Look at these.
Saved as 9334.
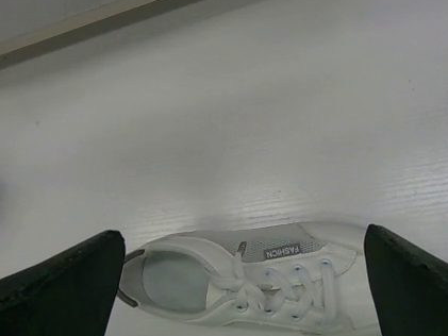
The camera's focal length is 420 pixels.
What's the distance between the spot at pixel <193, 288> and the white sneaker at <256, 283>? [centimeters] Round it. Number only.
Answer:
6
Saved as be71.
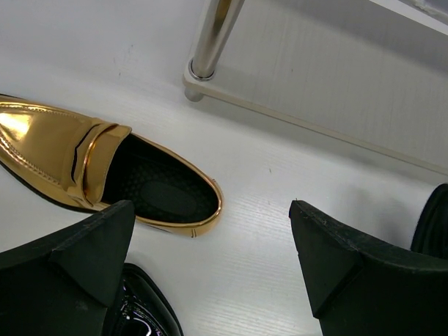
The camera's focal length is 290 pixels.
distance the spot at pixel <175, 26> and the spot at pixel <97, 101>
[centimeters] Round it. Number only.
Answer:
15
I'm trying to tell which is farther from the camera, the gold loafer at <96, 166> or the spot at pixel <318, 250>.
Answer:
gold loafer at <96, 166>
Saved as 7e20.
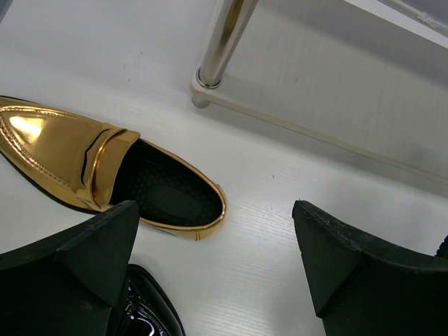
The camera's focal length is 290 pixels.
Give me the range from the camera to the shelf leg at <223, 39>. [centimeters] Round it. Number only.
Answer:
25
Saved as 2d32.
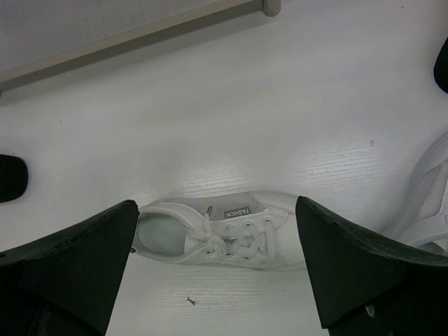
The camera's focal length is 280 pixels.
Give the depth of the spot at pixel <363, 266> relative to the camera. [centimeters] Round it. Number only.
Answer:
8
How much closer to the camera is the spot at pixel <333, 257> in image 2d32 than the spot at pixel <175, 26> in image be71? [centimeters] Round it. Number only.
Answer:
29
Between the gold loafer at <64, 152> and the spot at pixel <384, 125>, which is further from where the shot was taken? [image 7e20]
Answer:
spot at pixel <384, 125>
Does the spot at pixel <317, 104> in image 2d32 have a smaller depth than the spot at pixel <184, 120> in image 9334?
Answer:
Yes.
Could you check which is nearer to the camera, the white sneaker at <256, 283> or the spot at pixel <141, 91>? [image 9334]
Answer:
white sneaker at <256, 283>
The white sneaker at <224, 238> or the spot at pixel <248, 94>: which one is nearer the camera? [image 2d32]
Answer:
white sneaker at <224, 238>
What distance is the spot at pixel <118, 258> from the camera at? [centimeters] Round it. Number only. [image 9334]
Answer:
15
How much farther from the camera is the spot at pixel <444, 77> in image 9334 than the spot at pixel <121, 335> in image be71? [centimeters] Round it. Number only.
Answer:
7
